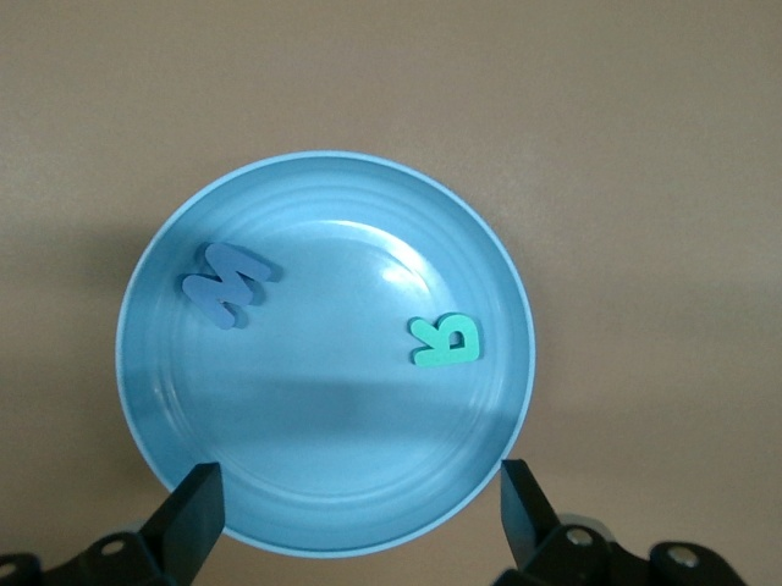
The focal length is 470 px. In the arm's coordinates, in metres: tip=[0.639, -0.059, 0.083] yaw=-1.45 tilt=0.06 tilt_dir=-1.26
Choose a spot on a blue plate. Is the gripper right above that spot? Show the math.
Blue plate: pixel (351, 375)
Going straight down, the gripper lands at: (361, 392)
Offset right in the image ~ -0.005 m
Offset up in the image ~ 0.010 m
Image right, in the arm's axes = (cos(yaw), sin(yaw)) = (cos(-1.45), sin(-1.45)) = (0.121, -0.993)
Image up, in the arm's axes = (-sin(yaw), cos(yaw)) = (0.993, 0.121)
Move = offset right * image right + offset up * image up = -0.005 * (0.121, -0.993) + 0.010 * (0.993, 0.121) = (0.009, 0.006) m
Goal = tip + move = (0.639, -0.059) + (0.009, 0.006) = (0.648, -0.053) m
Distance to move = sqrt(0.009**2 + 0.006**2) = 0.011 m
Lined up (within 0.02 m)? 0.011 < 0.02, so yes
